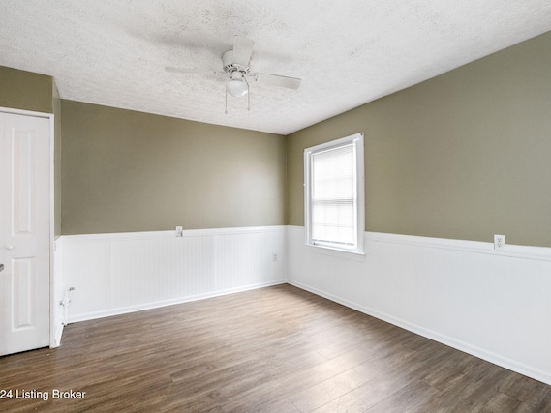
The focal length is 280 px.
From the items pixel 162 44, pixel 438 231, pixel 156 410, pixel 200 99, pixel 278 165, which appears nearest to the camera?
pixel 156 410

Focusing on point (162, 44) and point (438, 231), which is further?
point (438, 231)

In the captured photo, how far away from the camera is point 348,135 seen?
3922 millimetres

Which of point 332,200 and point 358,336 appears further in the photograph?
point 332,200

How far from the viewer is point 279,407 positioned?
1961 mm

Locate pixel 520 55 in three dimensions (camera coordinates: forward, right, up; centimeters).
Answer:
(227, 204, 126)

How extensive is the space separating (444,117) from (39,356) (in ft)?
15.0

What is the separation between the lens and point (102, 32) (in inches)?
87.8

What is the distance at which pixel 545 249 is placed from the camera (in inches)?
83.6

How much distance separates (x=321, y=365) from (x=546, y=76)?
2.99 metres

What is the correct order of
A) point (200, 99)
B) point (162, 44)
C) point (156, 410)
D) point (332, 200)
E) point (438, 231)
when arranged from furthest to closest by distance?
1. point (332, 200)
2. point (200, 99)
3. point (438, 231)
4. point (162, 44)
5. point (156, 410)

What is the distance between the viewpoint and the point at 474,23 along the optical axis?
6.64ft

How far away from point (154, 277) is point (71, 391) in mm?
1863

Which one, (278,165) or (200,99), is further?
(278,165)

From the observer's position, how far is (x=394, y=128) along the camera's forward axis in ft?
10.8

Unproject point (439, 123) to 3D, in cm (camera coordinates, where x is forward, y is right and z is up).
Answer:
(284, 169, 86)

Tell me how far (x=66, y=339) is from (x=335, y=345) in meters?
2.84

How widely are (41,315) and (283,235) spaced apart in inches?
135

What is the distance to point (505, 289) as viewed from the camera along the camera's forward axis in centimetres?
235

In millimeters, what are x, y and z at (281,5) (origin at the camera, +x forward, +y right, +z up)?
(1881, 43, 1340)

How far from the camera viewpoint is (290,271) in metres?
5.13

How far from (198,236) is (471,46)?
155 inches

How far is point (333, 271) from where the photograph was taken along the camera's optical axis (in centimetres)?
415
